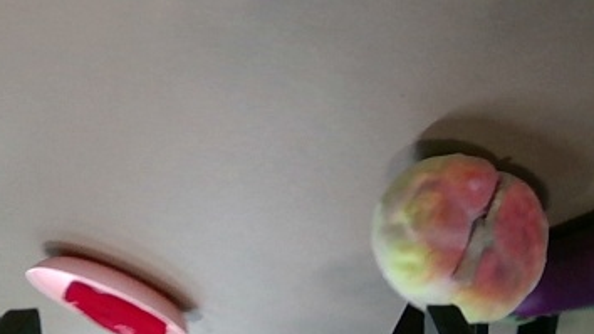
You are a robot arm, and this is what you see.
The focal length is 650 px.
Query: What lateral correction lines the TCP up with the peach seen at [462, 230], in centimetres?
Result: Estimate: 9 cm to the right.
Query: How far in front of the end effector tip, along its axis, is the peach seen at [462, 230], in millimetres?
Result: The peach seen at [462, 230]: 116 mm.
